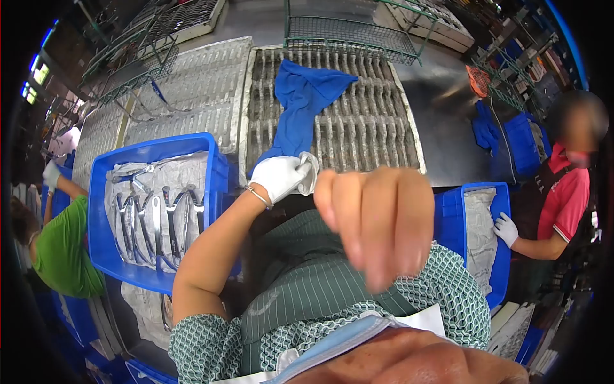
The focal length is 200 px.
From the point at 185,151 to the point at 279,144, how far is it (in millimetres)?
256

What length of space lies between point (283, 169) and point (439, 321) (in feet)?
1.038

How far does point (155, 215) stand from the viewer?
1.329 feet

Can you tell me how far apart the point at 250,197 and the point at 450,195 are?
0.609 meters

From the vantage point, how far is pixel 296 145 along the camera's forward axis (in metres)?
0.529

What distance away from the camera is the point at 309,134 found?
54.3 centimetres

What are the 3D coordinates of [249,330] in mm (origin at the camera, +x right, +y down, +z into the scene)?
(-82, 196, 204)

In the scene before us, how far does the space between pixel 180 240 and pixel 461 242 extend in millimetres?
798

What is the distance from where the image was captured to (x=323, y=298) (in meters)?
0.234

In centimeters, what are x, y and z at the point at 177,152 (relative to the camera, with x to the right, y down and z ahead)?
(-35.1, -8.7, 43.2)

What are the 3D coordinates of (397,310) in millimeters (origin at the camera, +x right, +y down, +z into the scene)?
(101, 144, 178)

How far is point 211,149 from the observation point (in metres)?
0.367

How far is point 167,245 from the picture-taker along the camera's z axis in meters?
0.402

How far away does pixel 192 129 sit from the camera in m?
0.544

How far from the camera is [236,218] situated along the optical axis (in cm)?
29.8

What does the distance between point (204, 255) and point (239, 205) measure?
0.338 ft

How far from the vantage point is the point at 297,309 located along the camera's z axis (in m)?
0.223
